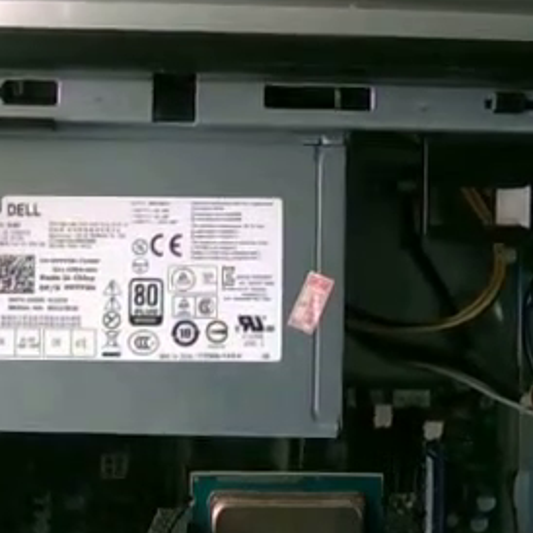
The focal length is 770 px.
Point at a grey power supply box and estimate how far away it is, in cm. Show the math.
Position in the image: (92, 281)
Opposite edges: (72, 430), (78, 131)
Span in pixels = √((78 - 72)² + (430 - 131)²) = 299 px
Physical span ≈ 7.8 cm
Distance from the camera = focal length · physical span / span in pixels = 770 · 7.8 / 299 = 20.1 cm
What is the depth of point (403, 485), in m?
0.331
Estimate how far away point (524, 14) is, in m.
0.363
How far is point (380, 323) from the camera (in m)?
0.351
